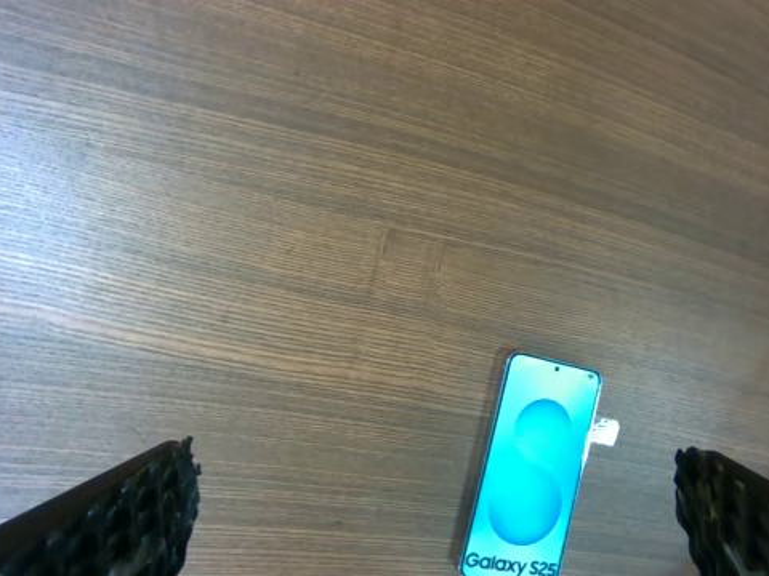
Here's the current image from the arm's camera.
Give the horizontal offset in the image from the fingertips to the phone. 0.059m to the right
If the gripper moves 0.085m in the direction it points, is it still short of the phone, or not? yes
